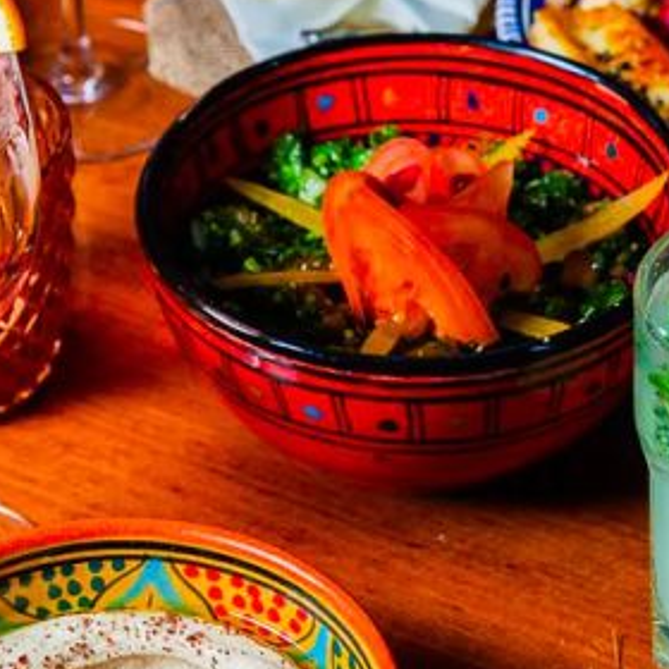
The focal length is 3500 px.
(1) Which is closer to the camera if you compare the surface at x=259, y=8 and the bowl of greens @ x=409, y=252? Reply in plain English.
Solution: The surface at x=259, y=8 and the bowl of greens @ x=409, y=252 differ in depth, and the closer of them is the bowl of greens @ x=409, y=252.
(2) Tell me the distance between the camera and the hummus bowl @ x=106, y=591. Reply in plain English.
Solution: From the lens, the hummus bowl @ x=106, y=591 is about 93.1 cm away.
(3) Camera-to-red patterned bowl @ x=416, y=390 range? Reply in plain English.
Solution: From the viewpoint of this photo, the red patterned bowl @ x=416, y=390 is 94.6 cm away.
(4) How far into the scene is the surface at x=297, y=80, counting from the camera? Reply in plain English.
Solution: In camera coordinates, the surface at x=297, y=80 has a depth of 106.6 cm.
